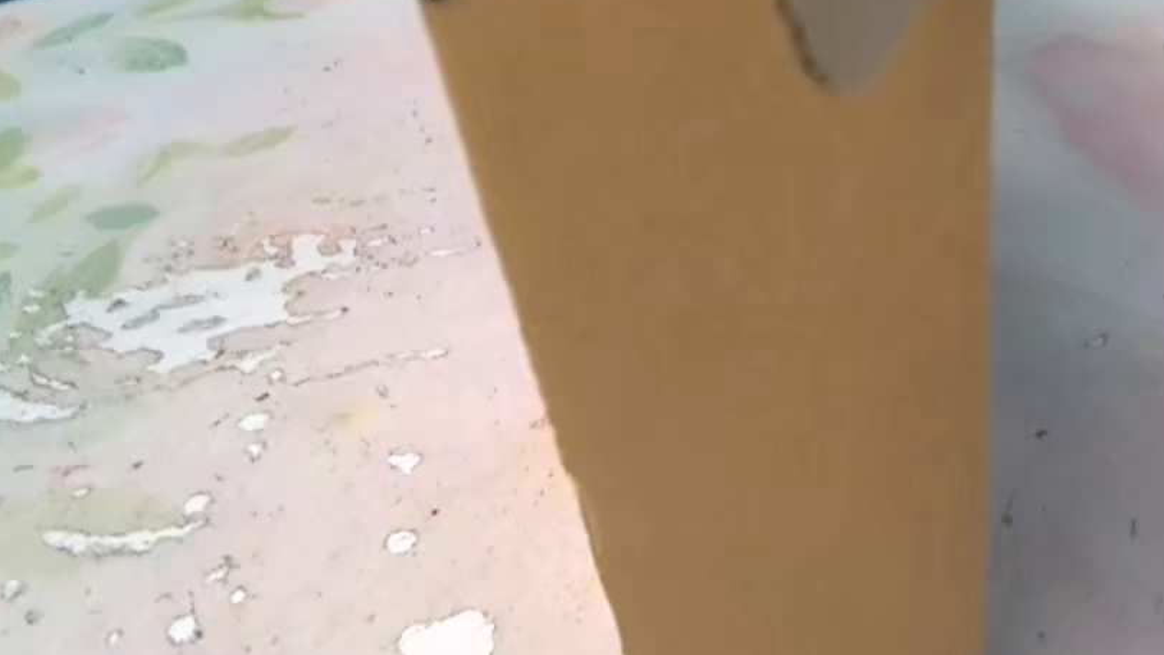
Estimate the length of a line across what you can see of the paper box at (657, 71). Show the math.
Actual size ≈ 5.1 cm
Opposite edges: (444, 71), (988, 71)
Size in pixels = 988 - 444 = 544 px
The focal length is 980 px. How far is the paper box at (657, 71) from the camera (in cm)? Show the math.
Distance from the camera = focal length · actual size / size in pixels = 980 · 5.1 / 544 = 9.2 cm
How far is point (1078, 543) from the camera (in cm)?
21.3
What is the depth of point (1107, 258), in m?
0.28
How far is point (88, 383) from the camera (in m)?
0.28
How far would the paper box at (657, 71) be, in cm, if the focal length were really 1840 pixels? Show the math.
Distance from the camera = focal length · actual size / size in pixels = 1840 · 5.1 / 544 = 17.2 cm
